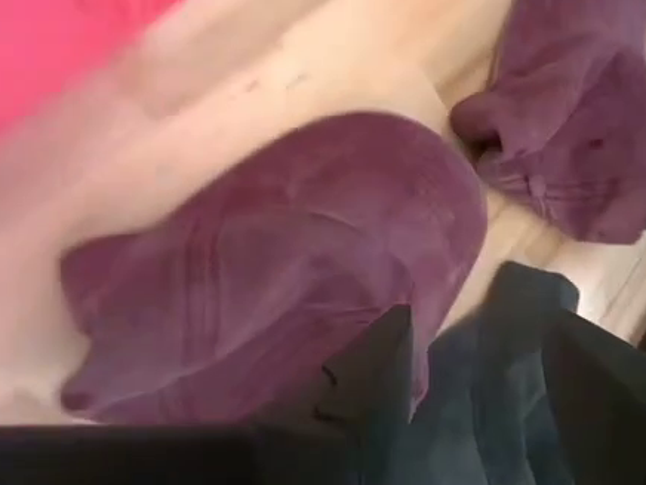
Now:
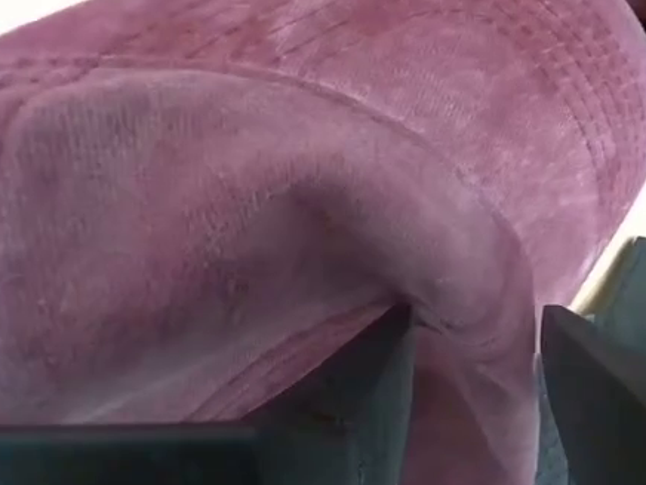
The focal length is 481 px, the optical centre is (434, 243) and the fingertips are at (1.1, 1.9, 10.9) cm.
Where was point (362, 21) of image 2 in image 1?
[326, 178]
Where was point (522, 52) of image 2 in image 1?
[400, 180]
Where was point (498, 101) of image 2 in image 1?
[391, 204]
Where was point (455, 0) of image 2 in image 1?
[367, 162]
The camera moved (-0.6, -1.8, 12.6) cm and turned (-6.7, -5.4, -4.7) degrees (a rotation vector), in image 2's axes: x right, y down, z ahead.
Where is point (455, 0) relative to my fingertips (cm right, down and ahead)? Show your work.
In image 1: (367, 162)
Lens distortion: small
Without the rotation = (367, 162) rotated by (6.7, 5.4, 4.7) degrees = (421, 100)
Shift in y = 100 - 0 = 100 px
Pixels from centre = 100 - 243 = -143 px
Depth = (focal length * move down - pixels from centre * move ahead) / shift = (481 * (-1.8) - (-143) * 12.6) / 100 = (-865.8 - (-1801.8)) / 100 = 936 / 100 = 9.4 cm
Right of the camera = (x - centre x) * depth / focal length = (455 - 434) * 9.4 / 481 = 0.4 cm
Down from the camera = (y - centre y) * depth / focal length = (0 - 243) * 9.4 / 481 = -4.7 cm
Offset = (right, down, depth) - fingertips = (0.4, -4.7, 9.4) - (1.1, 1.9, 10.9) = (-0.7, -6.6, -1.5) cm
Between the fingers? no
